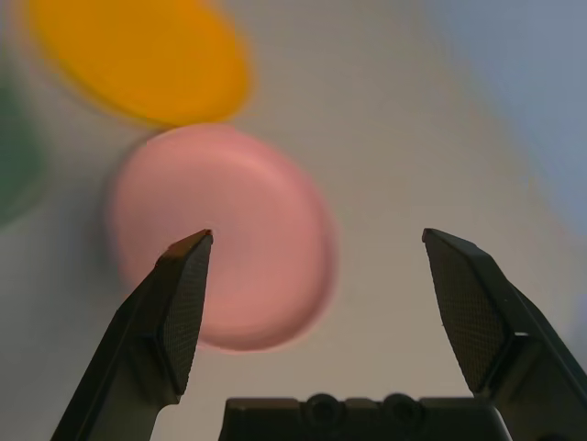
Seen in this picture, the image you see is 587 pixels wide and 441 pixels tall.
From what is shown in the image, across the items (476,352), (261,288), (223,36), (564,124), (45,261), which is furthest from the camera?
(564,124)

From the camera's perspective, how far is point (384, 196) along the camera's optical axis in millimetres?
445

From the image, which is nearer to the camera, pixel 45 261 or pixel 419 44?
pixel 45 261

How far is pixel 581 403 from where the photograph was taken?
0.06m

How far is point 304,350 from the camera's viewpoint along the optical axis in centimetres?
29.8

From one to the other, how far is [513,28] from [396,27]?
207 millimetres

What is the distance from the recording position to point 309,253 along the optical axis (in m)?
0.34

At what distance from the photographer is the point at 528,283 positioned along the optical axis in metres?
0.56

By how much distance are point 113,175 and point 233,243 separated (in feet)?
0.34

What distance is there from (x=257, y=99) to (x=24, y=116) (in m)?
0.21

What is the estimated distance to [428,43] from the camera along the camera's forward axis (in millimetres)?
720

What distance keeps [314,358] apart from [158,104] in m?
0.25

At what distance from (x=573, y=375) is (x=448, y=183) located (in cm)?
52.3

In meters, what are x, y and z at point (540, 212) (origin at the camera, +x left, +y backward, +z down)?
(-0.507, -0.715, -0.015)

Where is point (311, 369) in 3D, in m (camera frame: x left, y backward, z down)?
(-0.019, -0.295, 0.123)

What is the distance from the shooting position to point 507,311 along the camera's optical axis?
0.264 feet

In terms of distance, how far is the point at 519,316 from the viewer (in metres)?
0.08

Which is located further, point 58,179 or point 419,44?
point 419,44

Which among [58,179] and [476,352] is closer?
[476,352]

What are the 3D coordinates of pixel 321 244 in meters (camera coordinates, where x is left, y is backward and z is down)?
(-0.032, -0.341, 0.023)

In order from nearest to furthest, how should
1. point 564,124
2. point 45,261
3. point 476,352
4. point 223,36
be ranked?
point 476,352 < point 45,261 < point 223,36 < point 564,124

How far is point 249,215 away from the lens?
31.8 centimetres
